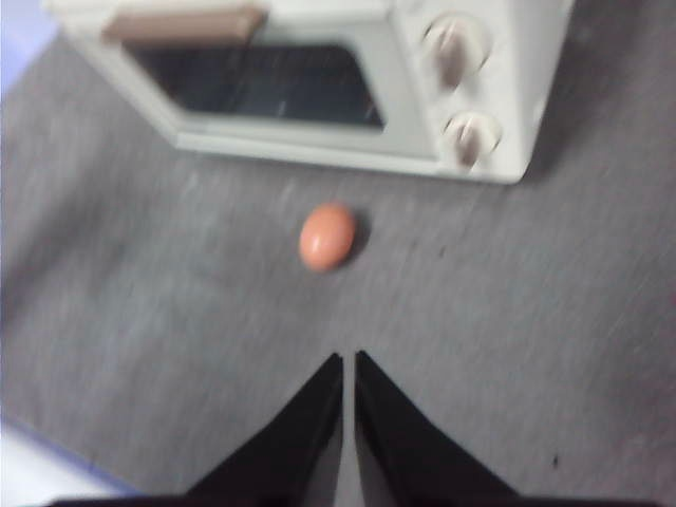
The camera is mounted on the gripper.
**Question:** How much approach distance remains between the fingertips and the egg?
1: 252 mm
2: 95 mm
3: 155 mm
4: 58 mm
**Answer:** 1

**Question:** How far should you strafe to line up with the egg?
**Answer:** 16 mm to the left

